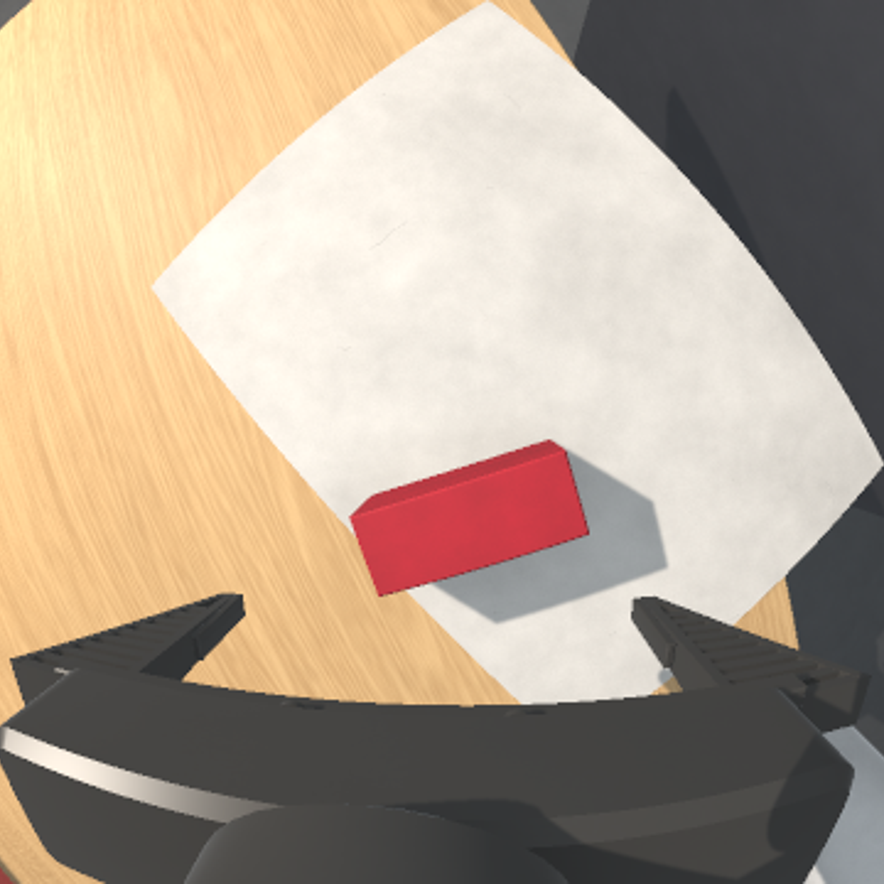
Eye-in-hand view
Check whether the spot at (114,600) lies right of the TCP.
no
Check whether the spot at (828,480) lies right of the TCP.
yes
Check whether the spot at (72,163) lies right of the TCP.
no
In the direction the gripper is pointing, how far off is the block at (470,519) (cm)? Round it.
Estimated 11 cm.
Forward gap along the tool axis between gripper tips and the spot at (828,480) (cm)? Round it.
Still 17 cm.
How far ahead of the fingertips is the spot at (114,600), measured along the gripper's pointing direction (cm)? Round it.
17 cm forward.
